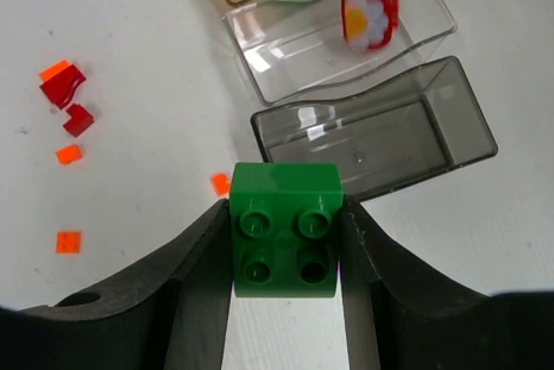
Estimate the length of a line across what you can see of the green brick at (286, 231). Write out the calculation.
Actual size ≈ 4.0 cm
Opposite edges: (286, 164), (286, 296)
Size in the image = 296 − 164 = 132 px
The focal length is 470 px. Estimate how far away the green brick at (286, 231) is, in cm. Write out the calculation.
Depth = focal length × actual size ÷ size in the image = 470 × 4.0 ÷ 132 = 14.2 cm
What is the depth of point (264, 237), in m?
0.135
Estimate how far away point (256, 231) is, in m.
0.133
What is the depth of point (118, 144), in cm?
37.5
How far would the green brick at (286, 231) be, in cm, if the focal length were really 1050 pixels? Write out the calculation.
Depth = focal length × actual size ÷ size in the image = 1050 × 4.0 ÷ 132 = 31.8 cm
